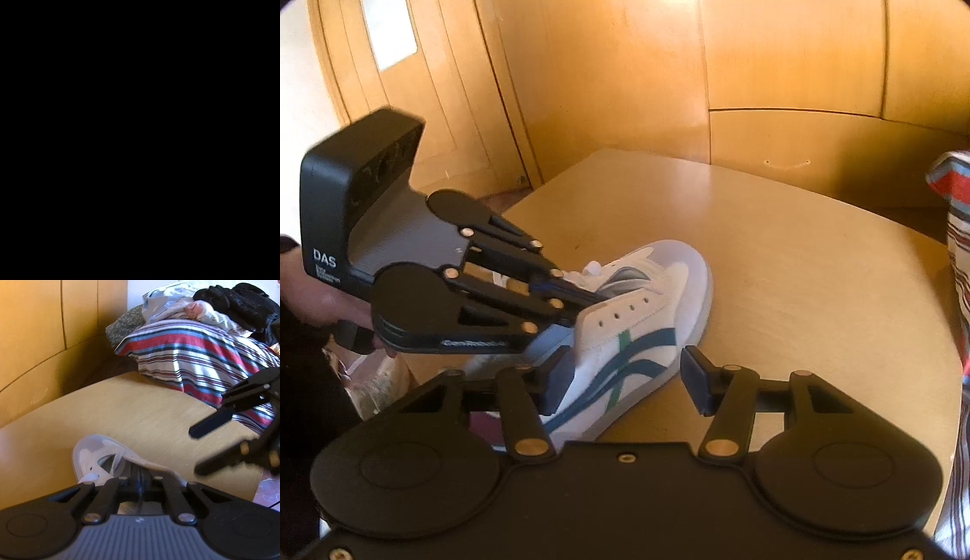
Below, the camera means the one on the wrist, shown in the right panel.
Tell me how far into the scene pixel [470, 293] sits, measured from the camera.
14.8 cm.
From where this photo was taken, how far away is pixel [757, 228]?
40.0 cm.
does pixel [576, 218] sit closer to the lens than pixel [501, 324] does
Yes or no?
No.
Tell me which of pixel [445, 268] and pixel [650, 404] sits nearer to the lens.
Pixel [445, 268].
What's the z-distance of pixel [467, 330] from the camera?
13.1 cm.
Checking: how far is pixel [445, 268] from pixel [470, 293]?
1.9 cm.
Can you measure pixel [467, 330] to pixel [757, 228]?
37.7 cm.
